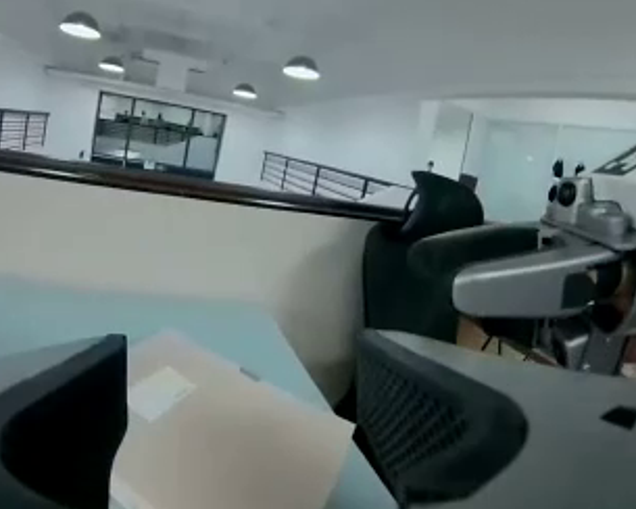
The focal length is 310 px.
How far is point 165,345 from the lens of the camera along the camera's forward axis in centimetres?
45.1

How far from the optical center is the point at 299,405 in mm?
445

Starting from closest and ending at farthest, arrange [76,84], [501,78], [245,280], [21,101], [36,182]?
[36,182]
[245,280]
[501,78]
[21,101]
[76,84]

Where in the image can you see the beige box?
[217,474]

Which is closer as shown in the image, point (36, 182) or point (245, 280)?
point (36, 182)

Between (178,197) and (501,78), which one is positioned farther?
(501,78)

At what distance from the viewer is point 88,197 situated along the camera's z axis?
513 millimetres

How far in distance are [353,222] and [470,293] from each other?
0.713m

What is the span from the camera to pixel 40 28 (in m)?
3.110

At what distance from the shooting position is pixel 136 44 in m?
4.726

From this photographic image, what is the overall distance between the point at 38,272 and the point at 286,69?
14.061ft

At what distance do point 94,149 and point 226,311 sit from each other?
7909 millimetres

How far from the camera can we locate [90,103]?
18.326 feet

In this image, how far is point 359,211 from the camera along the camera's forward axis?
0.882 metres

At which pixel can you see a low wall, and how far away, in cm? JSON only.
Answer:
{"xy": [96, 228], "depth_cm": 54.6}

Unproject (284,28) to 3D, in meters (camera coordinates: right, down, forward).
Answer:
(-0.409, -3.875, 4.506)

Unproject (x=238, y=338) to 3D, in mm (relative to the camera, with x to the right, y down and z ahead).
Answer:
(-156, 178, 638)

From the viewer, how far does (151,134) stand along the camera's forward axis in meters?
6.633

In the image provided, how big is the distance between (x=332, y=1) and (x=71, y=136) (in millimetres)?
6671
